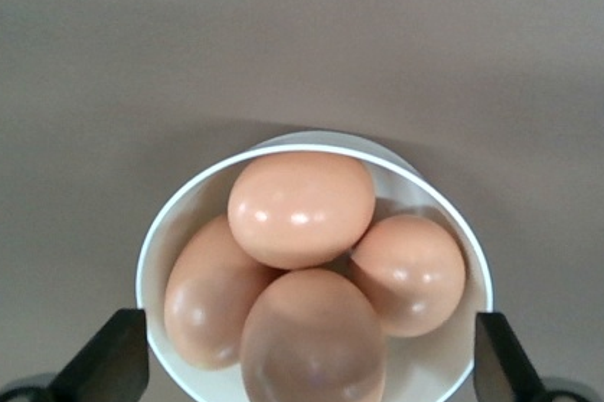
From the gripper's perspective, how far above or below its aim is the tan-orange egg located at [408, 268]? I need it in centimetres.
0.8 centimeters up
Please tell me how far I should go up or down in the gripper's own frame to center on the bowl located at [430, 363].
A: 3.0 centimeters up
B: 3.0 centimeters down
B
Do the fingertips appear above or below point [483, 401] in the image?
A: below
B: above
B
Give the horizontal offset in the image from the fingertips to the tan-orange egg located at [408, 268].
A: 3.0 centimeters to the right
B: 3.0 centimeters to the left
A
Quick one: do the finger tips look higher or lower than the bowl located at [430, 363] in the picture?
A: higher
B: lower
A
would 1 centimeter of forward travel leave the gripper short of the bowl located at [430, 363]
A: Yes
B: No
A
